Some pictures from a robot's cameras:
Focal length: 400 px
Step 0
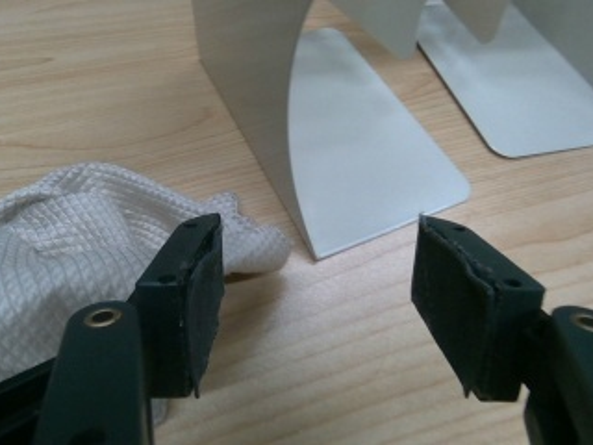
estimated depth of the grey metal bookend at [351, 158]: 19.1cm
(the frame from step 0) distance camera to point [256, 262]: 11.7cm
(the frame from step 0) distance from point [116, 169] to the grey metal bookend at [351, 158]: 10.3cm
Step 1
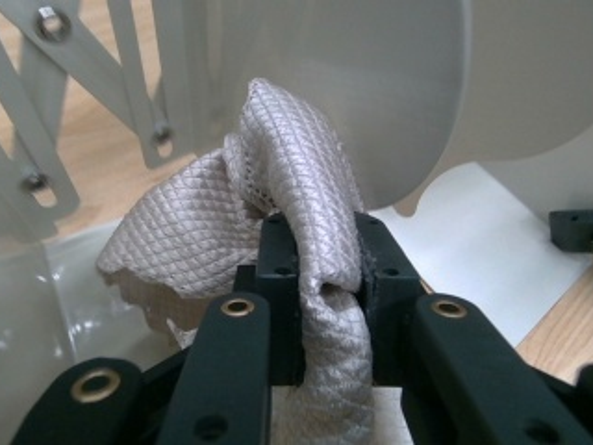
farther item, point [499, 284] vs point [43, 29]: Point [499, 284]
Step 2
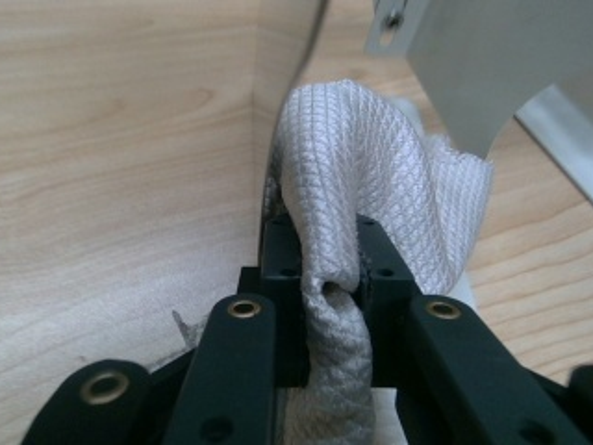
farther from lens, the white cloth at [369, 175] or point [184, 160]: Point [184, 160]
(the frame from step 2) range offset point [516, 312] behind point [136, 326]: 2.8cm
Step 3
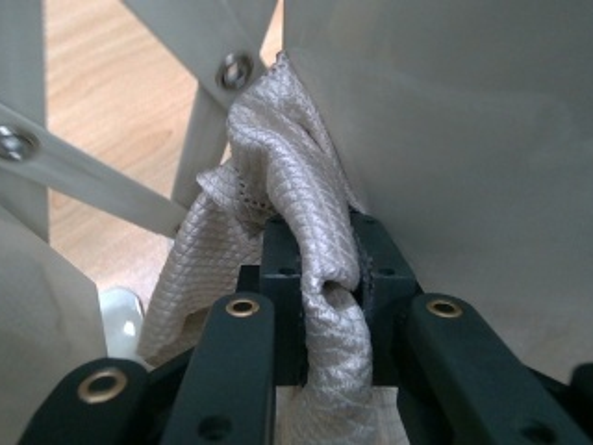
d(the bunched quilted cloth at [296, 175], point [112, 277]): 11.2cm
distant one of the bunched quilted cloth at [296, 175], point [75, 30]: Point [75, 30]
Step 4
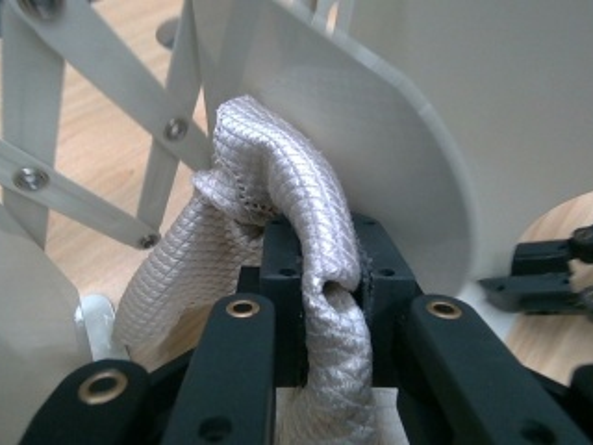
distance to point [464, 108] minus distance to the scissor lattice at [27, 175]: 3.9cm
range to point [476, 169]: 17.6cm
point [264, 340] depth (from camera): 6.3cm
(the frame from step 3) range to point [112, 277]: 16.3cm
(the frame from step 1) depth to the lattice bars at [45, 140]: 13.7cm
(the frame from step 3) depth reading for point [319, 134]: 9.5cm
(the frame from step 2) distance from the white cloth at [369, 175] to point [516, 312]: 9.6cm
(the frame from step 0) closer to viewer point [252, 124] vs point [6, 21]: Point [252, 124]
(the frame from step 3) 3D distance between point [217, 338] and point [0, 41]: 6.1cm
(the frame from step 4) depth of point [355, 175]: 9.4cm
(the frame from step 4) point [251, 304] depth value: 7.2cm
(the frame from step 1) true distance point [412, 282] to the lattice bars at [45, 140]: 13.1cm
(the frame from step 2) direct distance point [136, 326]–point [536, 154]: 20.9cm
